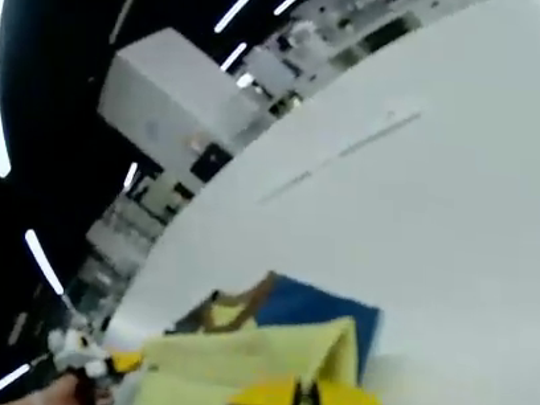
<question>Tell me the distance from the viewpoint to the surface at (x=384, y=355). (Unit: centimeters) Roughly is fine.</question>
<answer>Its depth is about 12 centimeters.</answer>
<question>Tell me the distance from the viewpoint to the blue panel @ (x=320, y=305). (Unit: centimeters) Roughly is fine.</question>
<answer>Its depth is about 18 centimeters.</answer>
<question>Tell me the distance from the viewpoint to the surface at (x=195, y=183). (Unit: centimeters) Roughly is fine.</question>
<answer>Its depth is about 335 centimeters.</answer>
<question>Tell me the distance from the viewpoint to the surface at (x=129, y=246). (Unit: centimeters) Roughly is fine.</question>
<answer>Its depth is about 567 centimeters.</answer>
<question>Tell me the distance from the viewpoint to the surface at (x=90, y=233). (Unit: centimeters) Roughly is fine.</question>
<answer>Its depth is about 524 centimeters.</answer>
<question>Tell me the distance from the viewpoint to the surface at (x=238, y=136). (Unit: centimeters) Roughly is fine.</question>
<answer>Its depth is about 298 centimeters.</answer>
